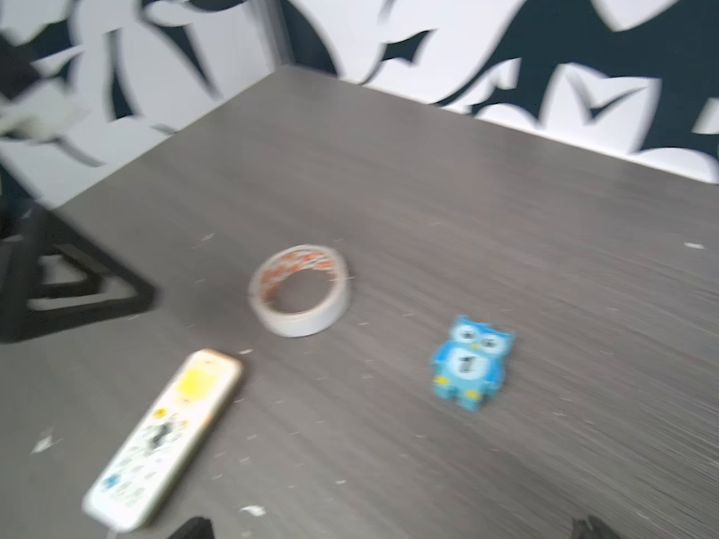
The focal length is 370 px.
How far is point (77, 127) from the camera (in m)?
0.55
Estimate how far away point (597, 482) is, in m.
0.26
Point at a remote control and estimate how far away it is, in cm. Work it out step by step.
Location: (163, 440)
Opposite edges: (139, 421), (192, 457)
Size in pixels = √((192 - 139)² + (457 - 421)²) = 64 px
Physical size ≈ 5.3 cm
Depth = focal length × physical size / size in pixels = 370 × 5.3 / 64 = 30.6 cm
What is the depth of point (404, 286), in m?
0.38
